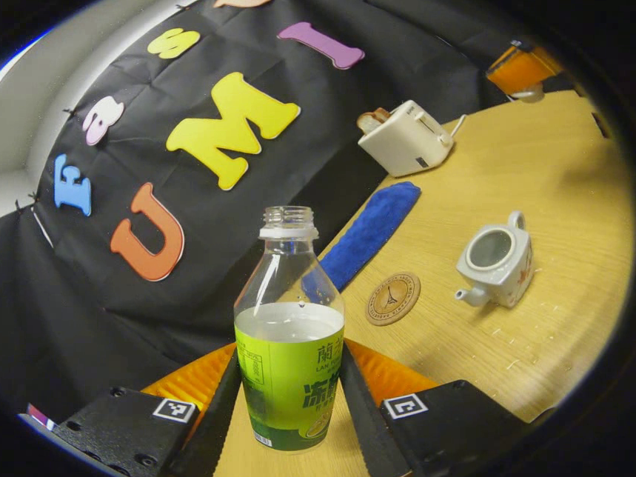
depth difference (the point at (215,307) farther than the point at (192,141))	10.4 centimeters.
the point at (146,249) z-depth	58.0 centimeters.
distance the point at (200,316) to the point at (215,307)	7.1 centimeters.
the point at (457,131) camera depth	52.3 centimeters.
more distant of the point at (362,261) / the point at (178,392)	The point at (362,261).
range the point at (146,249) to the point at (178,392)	70.3 centimeters.
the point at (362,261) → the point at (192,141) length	56.0 centimeters.
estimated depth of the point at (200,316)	63.1 centimeters.
